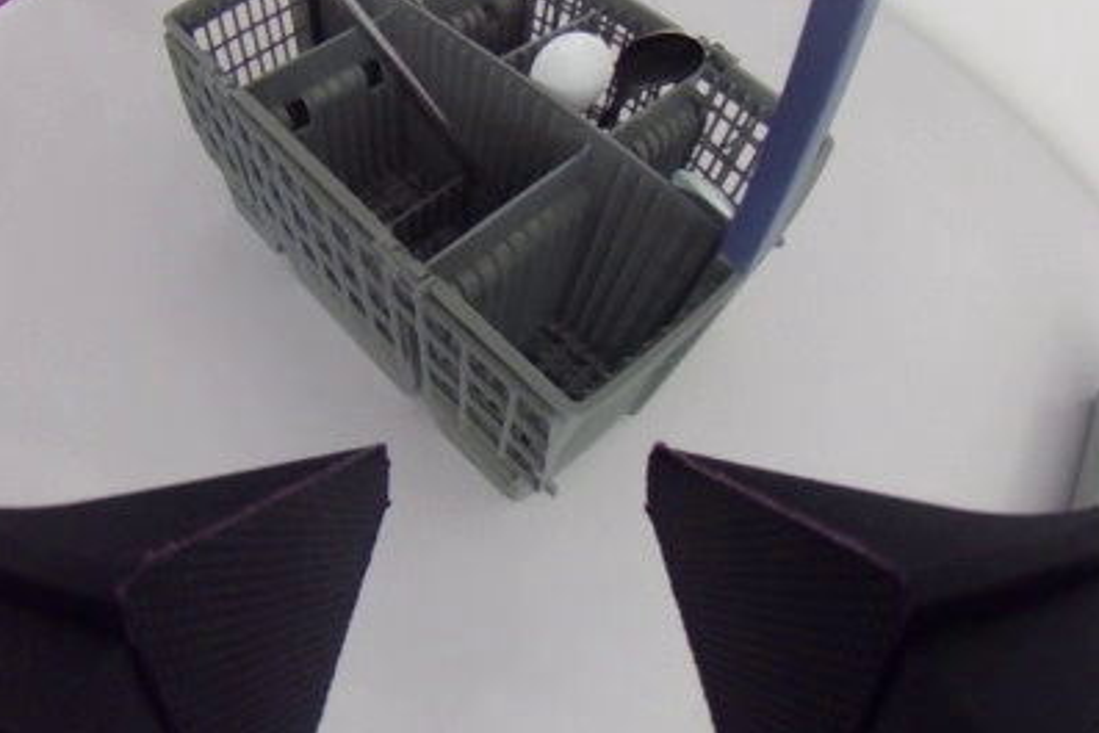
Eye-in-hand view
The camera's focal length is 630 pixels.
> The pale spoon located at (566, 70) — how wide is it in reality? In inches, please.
0.9 in
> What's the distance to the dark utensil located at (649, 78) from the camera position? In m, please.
0.229 m
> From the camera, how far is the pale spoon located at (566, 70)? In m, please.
0.192 m
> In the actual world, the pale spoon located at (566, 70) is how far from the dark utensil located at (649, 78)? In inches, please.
2.0 in
